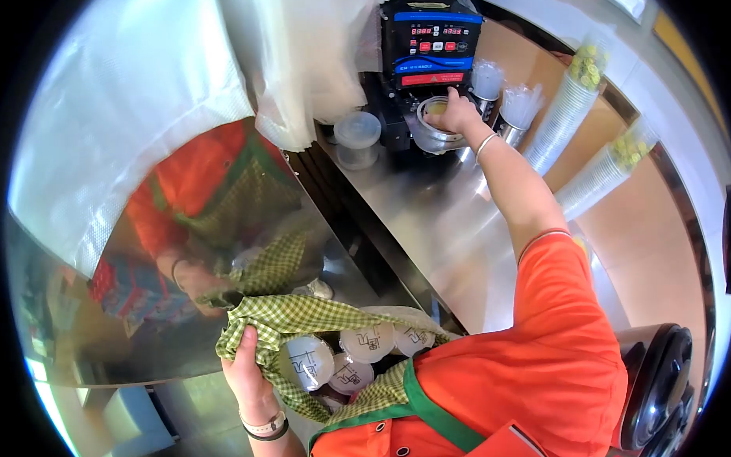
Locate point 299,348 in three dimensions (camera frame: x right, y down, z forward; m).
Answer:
(-0.101, 0.179, 0.321)

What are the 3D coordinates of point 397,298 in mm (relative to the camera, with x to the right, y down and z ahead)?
(162, 356, 1190)

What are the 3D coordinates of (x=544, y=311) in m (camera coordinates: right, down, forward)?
(0.172, 0.078, 0.174)

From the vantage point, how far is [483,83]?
480 mm

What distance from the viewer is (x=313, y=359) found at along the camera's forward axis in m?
0.316

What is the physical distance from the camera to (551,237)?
206 mm

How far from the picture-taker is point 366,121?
0.566 metres

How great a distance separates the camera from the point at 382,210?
797 mm

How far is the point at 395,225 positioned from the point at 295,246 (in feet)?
1.719

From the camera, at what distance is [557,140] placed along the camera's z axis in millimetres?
416

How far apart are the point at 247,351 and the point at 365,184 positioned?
58.9cm

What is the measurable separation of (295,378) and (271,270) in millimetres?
171

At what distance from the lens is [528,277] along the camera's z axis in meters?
0.209

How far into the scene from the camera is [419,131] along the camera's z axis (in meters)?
0.487

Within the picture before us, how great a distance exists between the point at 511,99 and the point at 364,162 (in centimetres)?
43.1

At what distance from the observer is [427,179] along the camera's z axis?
2.312ft
